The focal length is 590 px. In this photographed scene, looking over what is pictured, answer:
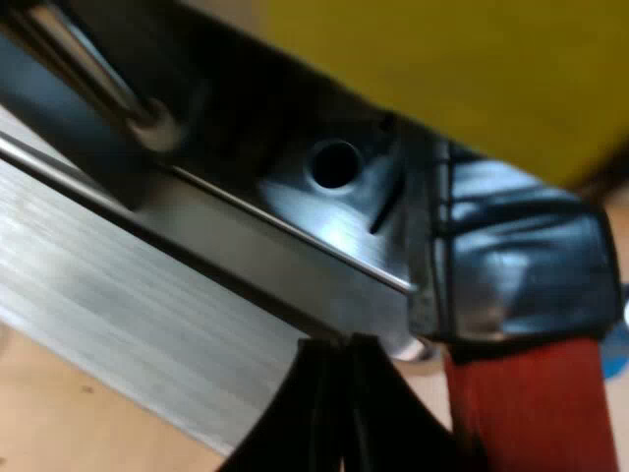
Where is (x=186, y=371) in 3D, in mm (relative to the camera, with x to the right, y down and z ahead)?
(-48, 43, 212)

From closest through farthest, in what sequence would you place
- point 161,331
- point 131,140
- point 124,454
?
point 131,140
point 161,331
point 124,454

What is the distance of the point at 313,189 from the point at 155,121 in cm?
6.1

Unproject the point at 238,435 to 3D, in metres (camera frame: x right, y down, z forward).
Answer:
(-0.029, 0.064, 0.207)

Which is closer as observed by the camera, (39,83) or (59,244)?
(39,83)

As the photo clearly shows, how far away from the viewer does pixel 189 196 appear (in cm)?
22.0

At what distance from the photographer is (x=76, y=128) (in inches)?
6.57

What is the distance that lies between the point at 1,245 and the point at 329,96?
5.25 inches

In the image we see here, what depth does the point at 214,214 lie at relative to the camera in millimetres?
219

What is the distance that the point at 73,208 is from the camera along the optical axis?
223 mm

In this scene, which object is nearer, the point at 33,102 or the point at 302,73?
the point at 33,102

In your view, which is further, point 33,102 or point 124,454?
point 124,454

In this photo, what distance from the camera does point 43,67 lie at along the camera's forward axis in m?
0.143

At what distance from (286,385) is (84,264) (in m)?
0.150

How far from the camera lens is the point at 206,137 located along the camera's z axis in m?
0.222

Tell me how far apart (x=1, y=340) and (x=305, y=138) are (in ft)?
0.528

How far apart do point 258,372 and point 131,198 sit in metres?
0.077

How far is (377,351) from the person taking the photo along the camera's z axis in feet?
0.354

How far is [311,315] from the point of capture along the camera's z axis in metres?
0.214

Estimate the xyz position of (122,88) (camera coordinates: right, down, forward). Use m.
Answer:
(-0.054, -0.044, 0.161)

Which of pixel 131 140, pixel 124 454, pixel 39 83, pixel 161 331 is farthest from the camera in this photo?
pixel 124 454

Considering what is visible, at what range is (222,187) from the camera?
0.716 feet

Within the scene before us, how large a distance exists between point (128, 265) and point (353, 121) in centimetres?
9.9
